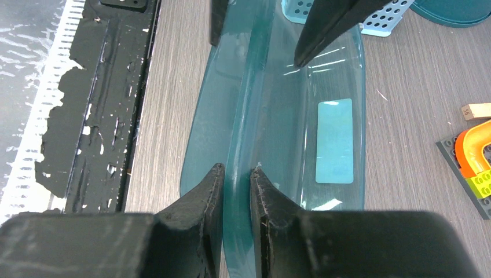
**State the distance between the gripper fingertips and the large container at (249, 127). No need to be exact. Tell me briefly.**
Roughly 1 inch.

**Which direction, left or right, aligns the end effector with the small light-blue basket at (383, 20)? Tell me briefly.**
My answer: right.

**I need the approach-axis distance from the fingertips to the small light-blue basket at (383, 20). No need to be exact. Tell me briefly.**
Roughly 14 inches ahead of the tips.

